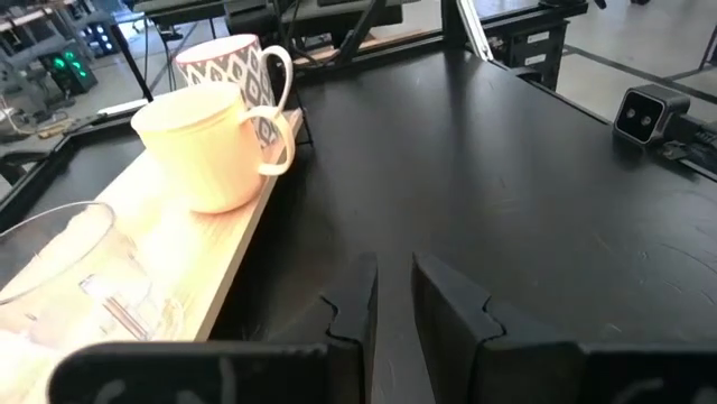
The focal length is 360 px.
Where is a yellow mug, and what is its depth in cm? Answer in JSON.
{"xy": [193, 127], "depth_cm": 25.9}
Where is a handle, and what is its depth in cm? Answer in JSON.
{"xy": [270, 112], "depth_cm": 27.6}
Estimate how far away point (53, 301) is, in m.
0.159
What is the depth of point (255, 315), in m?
0.280
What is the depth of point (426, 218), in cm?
33.4
